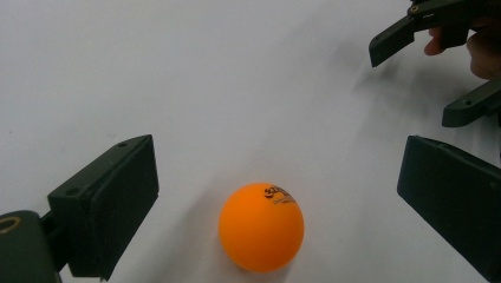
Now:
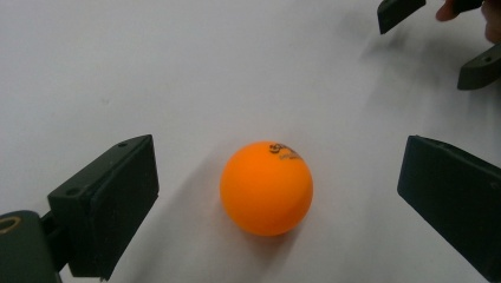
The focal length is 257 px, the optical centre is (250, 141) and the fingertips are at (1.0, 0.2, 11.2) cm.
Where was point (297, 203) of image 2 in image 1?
[289, 242]
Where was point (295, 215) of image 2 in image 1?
[288, 253]
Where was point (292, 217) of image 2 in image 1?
[284, 255]
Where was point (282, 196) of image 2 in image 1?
[276, 238]
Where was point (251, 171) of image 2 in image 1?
[247, 214]
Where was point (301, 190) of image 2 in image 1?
[294, 231]
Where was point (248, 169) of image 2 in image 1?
[245, 212]
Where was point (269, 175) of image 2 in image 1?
[264, 218]
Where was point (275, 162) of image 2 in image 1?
[270, 205]
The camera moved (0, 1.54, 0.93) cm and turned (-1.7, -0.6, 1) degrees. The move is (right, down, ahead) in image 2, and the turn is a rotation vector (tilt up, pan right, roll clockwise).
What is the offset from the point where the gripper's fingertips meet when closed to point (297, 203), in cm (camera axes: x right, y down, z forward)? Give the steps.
In image 1: (289, 242)
Lens distortion: small
Corrected for the turn = (289, 242) rotated by (1.7, 0.6, -1) degrees = (293, 233)
Parallax in y = 233 − 203 = 30 px
Pixels from centre = 233 − 141 = 92 px
Depth = (focal length × move down − pixels from centre × move ahead) / parallax = (257 × 1.54 − 92 × 0.93) / 30 = (395.78 − 85.56) / 30 = 310.22 / 30 = 10.3 cm
Right of the camera = (x − centre x) × depth / focal length = (297 − 250) × 10.3 / 257 = 1.9 cm
Down from the camera = (y − centre y) × depth / focal length = (203 − 141) × 10.3 / 257 = 2.5 cm
Offset = (right, down, depth) − fingertips = (1.9, 2.5, 10.3) − (1.0, 0.2, 11.2) = (0.9, 2.3, -0.9) cm
Between the fingers? no
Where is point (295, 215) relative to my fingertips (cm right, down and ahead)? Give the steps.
In image 1: (288, 253)
Lens distortion: small
Corrected for the turn = (288, 253) rotated by (1.7, 0.6, -1) degrees = (292, 244)
Parallax in y = 244 − 215 = 29 px
Pixels from centre = 244 − 141 = 103 px
Depth = (focal length × move down − pixels from centre × move ahead) / parallax = (257 × 1.54 − 103 × 0.93) / 29 = (395.78 − 95.79) / 29 = 299.99 / 29 = 10.3 cm
Right of the camera = (x − centre x) × depth / focal length = (295 − 250) × 10.3 / 257 = 1.8 cm
Down from the camera = (y − centre y) × depth / focal length = (215 − 141) × 10.3 / 257 = 3.0 cm
Offset = (right, down, depth) − fingertips = (1.8, 3.0, 10.3) − (1.0, 0.2, 11.2) = (0.8, 2.8, -0.9) cm
Between the fingers? no
